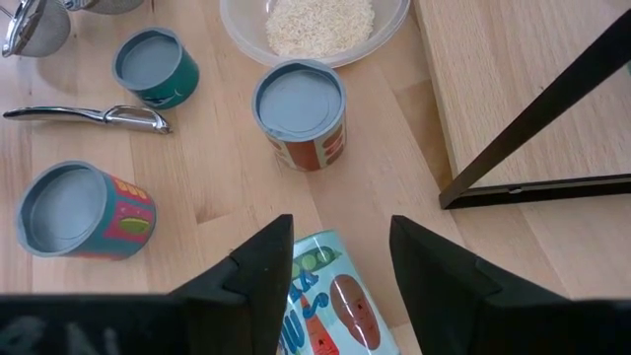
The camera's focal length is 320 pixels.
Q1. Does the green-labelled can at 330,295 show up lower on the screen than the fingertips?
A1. Yes.

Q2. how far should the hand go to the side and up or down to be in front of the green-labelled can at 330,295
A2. The offset is 0.2 centimeters to the left and 6.3 centimeters down.

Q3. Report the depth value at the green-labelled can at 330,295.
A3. Close to 17.0 centimeters.

